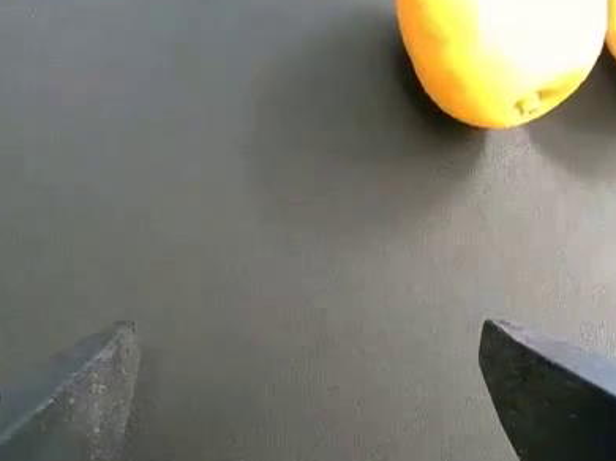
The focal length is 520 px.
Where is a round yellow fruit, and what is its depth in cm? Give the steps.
Pixel: (503, 35)
Endpoints: (408, 53), (599, 53)
Span in pixels = 599 - 408 = 191 px
Real span: about 5.5 cm
Distance from the camera = focal length * real span / span in pixels = 520 * 5.5 / 191 = 15.0 cm
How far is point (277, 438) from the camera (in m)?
0.14
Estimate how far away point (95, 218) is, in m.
0.15
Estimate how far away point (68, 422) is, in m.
0.08
